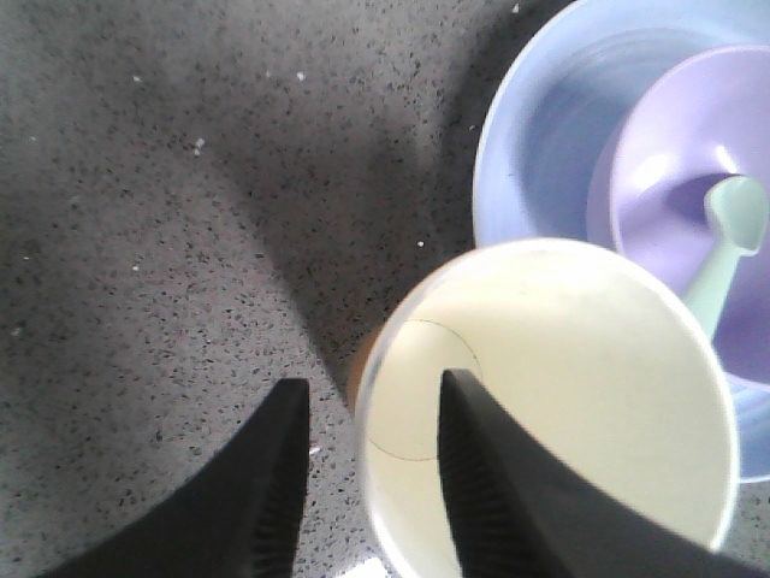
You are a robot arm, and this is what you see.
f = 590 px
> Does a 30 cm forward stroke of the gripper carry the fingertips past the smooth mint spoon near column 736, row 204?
Yes
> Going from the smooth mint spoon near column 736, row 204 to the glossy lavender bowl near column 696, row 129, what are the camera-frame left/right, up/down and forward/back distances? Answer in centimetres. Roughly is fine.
2 cm to the left, then 3 cm up, then 0 cm forward
